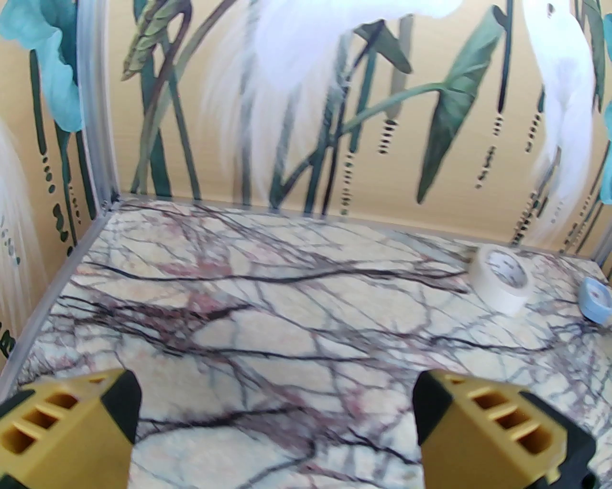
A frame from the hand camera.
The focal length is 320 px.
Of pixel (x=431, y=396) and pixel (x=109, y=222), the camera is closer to pixel (x=431, y=396).
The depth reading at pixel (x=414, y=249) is 44 centimeters.
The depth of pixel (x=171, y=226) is 42 centimeters.
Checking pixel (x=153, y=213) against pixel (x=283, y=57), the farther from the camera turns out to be pixel (x=153, y=213).
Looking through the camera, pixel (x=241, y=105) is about 41 centimeters away.
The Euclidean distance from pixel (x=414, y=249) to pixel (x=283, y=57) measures 33 centimeters.
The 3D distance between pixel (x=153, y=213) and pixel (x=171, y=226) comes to 5 centimeters.
